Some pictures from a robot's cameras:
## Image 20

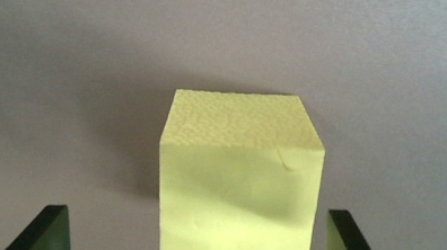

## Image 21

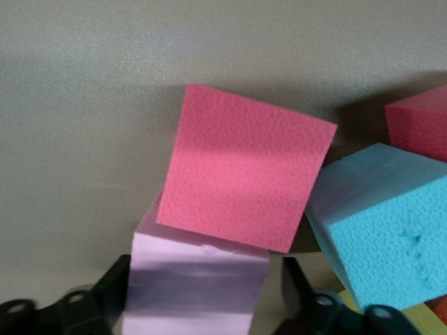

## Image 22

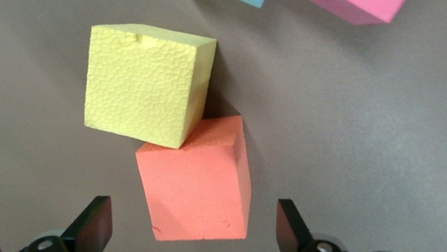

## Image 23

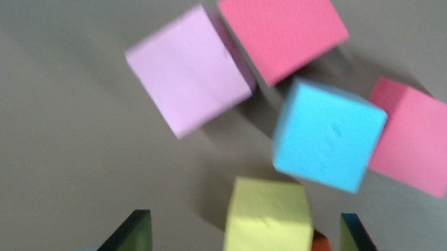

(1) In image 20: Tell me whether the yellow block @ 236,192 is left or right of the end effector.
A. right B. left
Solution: A
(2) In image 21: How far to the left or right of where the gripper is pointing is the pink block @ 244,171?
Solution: 0.018m to the right
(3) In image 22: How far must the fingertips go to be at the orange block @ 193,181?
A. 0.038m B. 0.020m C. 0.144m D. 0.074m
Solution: B
